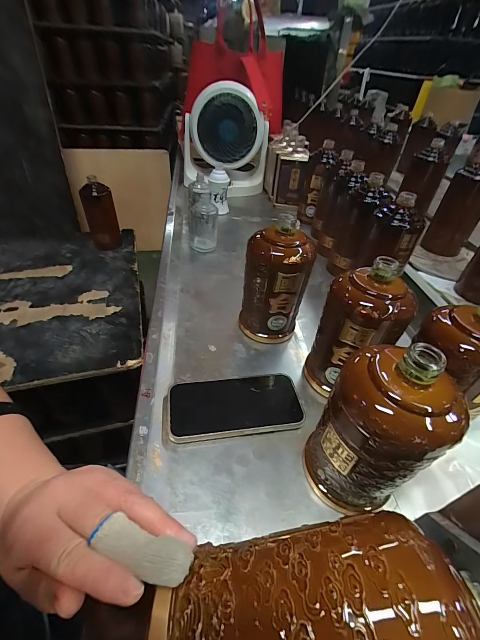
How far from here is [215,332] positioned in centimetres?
47.6

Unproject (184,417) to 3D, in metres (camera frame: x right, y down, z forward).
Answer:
(-0.063, 0.110, 0.343)

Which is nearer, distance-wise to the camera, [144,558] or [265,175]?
[144,558]

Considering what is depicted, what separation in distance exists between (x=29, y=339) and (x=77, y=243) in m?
0.39

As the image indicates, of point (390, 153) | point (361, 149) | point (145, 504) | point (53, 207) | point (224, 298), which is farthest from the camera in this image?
point (53, 207)

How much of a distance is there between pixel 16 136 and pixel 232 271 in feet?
4.35

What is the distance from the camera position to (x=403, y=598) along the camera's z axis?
139 mm

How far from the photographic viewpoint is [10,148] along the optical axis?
1.31 meters

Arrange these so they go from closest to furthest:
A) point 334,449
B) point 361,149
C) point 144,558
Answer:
point 144,558 < point 334,449 < point 361,149

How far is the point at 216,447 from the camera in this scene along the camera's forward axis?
1.101 ft

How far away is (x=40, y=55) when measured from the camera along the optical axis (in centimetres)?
118.1

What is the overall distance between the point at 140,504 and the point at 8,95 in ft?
5.19

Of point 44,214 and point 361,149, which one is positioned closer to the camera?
point 361,149

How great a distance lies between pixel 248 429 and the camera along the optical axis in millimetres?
341

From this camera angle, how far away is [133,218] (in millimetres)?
1647

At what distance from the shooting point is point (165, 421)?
1.146ft

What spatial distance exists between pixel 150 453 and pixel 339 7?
1745 millimetres

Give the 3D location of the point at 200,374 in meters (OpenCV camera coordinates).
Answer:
(-0.052, 0.073, 0.406)

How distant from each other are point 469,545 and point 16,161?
1.85m

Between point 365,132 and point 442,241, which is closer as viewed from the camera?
point 442,241

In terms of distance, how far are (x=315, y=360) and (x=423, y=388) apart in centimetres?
18.8

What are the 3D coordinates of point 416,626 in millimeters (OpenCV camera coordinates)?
(76, 133, 131)

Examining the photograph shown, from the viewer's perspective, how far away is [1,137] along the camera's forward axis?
1282mm
